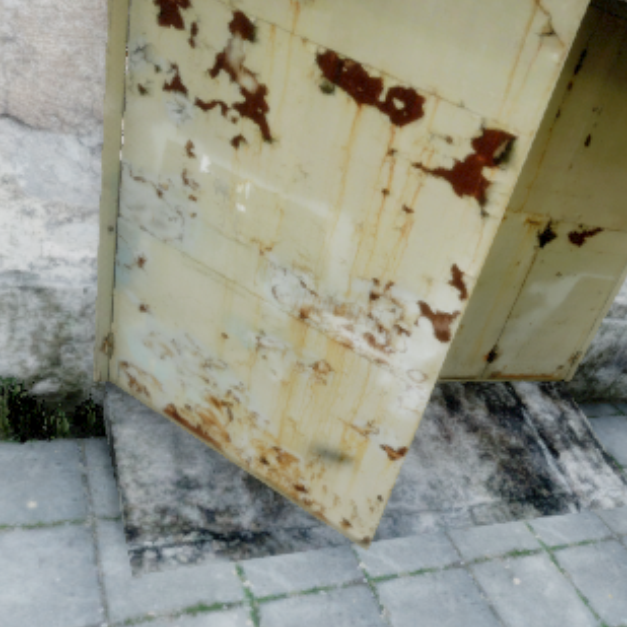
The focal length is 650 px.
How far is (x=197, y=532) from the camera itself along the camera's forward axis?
5.15 metres

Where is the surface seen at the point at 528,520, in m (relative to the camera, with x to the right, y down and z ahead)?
(2.22, 2.14, 6.20)

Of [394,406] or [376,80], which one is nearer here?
[376,80]

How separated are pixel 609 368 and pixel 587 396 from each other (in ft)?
1.63

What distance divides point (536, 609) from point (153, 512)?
336cm

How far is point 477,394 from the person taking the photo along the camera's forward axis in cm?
749

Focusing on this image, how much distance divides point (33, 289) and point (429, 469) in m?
3.84

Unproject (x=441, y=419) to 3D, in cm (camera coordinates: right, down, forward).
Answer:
(144, 120, 698)

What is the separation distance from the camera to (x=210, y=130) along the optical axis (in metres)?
4.65

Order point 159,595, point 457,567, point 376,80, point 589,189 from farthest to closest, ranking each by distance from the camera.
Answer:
point 589,189
point 457,567
point 159,595
point 376,80

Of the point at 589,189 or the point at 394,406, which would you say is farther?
the point at 589,189

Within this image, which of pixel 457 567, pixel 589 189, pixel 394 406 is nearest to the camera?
pixel 394 406

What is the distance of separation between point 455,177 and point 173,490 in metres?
3.39

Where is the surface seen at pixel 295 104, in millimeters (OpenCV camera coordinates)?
(-67, -1195, 4214)

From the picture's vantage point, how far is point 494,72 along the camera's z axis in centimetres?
347

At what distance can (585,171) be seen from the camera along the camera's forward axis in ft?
21.6

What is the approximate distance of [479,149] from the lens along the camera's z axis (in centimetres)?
360

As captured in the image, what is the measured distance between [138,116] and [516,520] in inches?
190

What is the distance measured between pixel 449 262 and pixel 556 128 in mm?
3127

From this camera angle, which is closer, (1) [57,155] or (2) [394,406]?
(2) [394,406]

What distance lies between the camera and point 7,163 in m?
5.02

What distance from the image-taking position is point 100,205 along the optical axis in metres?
5.32

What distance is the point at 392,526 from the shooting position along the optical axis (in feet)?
18.7
